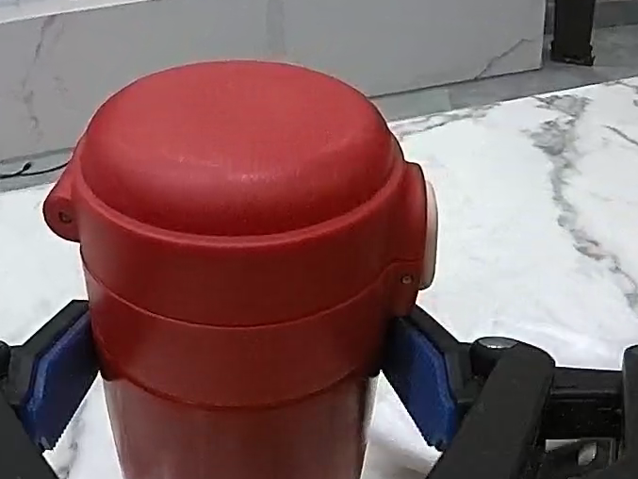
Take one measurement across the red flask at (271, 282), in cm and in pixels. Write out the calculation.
Real span ≈ 5.9 cm
Edge pixels: (89, 291), (428, 276)
Apparent span = √((428 - 89)² + (291 - 276)²) = 339 px
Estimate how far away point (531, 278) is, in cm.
36.0
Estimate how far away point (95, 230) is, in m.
0.11
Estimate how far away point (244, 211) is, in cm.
10.1
